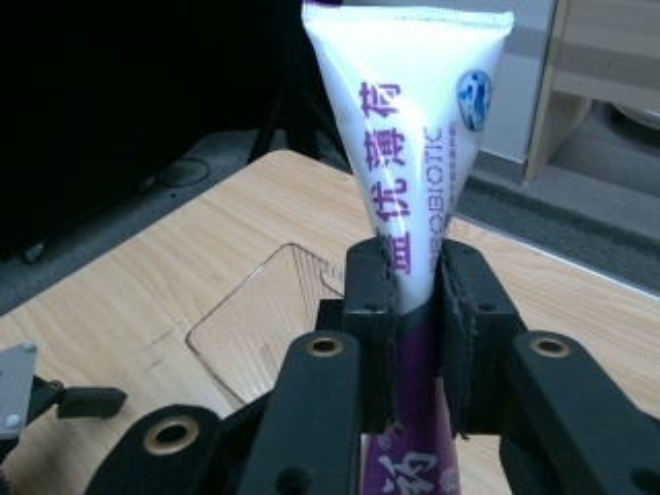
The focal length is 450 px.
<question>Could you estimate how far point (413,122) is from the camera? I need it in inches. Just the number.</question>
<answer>3.2</answer>
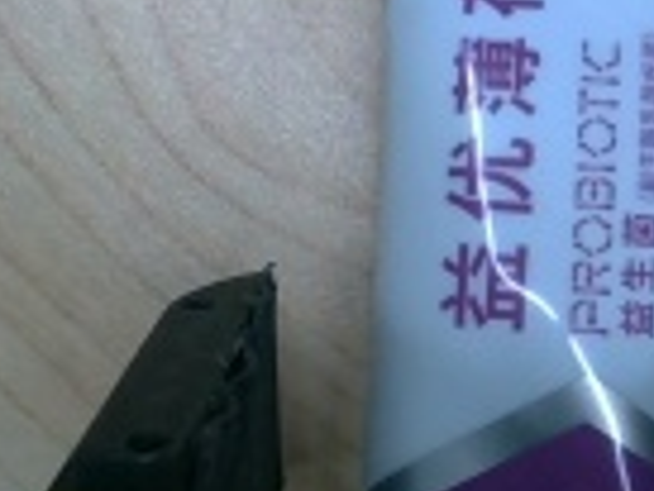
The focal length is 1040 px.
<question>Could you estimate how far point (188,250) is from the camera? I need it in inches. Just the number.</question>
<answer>4.5</answer>
